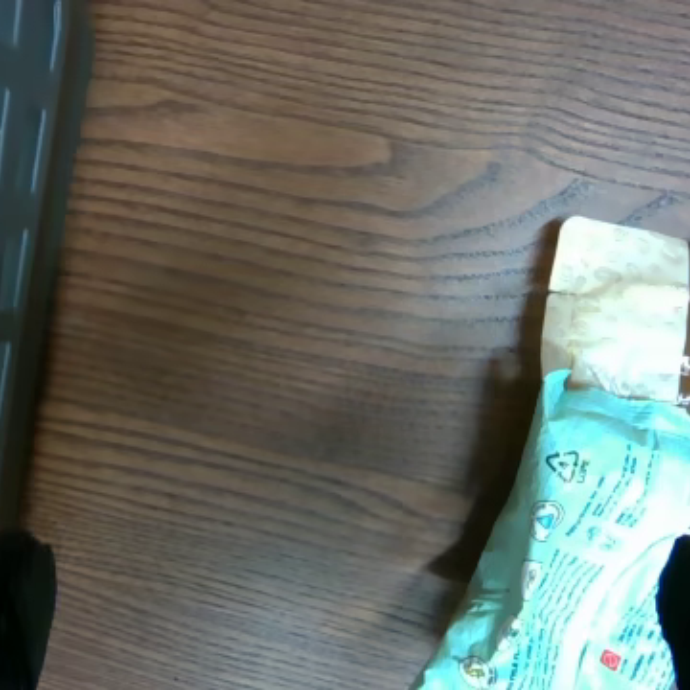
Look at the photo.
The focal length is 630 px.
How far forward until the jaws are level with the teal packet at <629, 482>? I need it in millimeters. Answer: Still 73 mm.
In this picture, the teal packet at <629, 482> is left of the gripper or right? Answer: Right, I think.
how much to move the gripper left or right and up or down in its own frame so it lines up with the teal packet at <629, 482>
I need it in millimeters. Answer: Move the gripper 83 mm to the right and 42 mm down.
